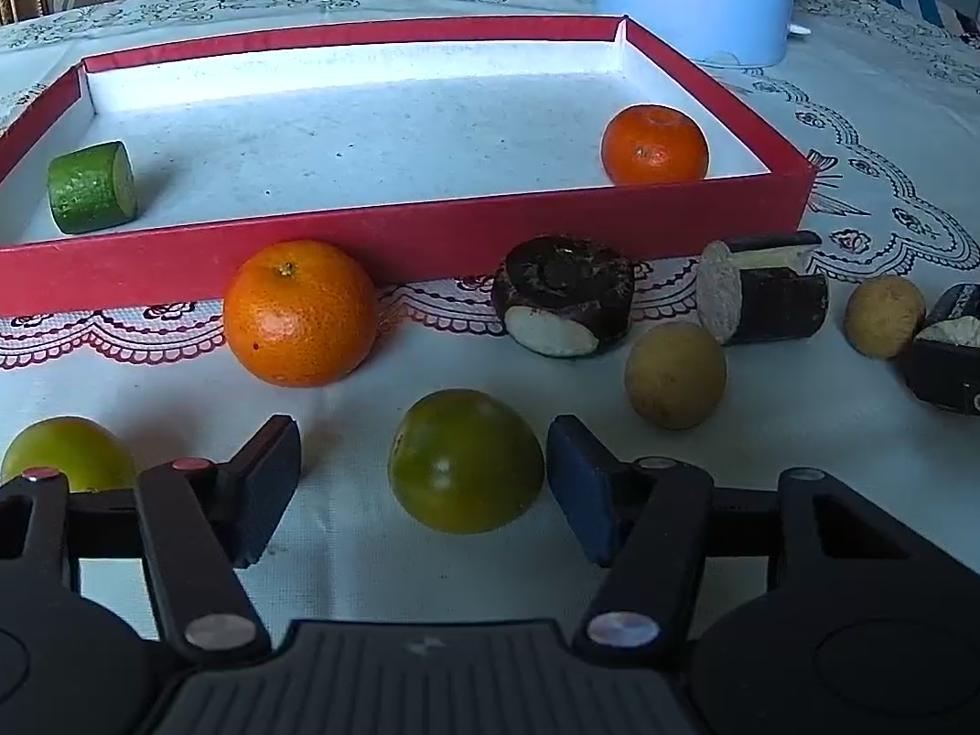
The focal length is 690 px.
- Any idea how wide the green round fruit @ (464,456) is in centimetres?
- Roughly 3.4 cm.
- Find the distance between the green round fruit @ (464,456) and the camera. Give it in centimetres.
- Roughly 14.0 cm.
